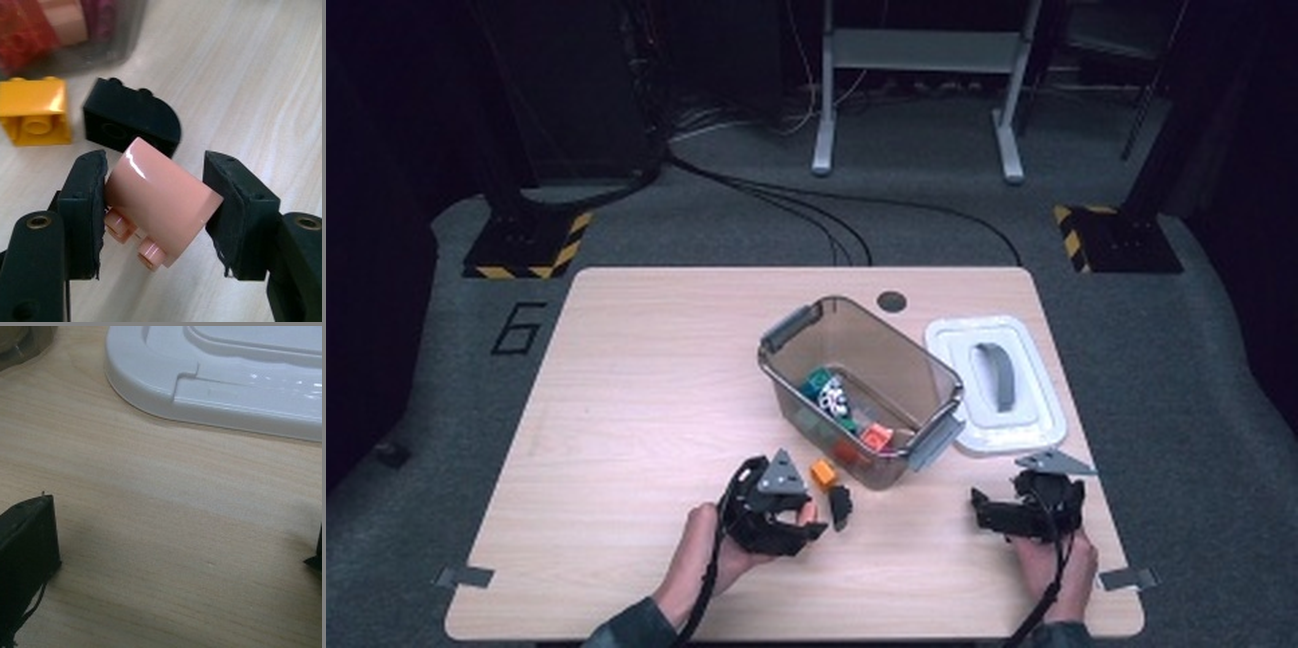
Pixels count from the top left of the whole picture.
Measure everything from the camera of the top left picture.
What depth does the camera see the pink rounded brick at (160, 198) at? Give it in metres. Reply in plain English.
The camera sees the pink rounded brick at (160, 198) at a depth of 0.090 m.

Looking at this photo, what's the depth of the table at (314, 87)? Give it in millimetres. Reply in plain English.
Seen from the camera, the table at (314, 87) lies at a depth of 189 mm.

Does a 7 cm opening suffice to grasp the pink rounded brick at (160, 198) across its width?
Yes

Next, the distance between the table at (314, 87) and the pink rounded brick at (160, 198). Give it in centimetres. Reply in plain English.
The actual distance between the table at (314, 87) and the pink rounded brick at (160, 198) is close to 16.1 cm.

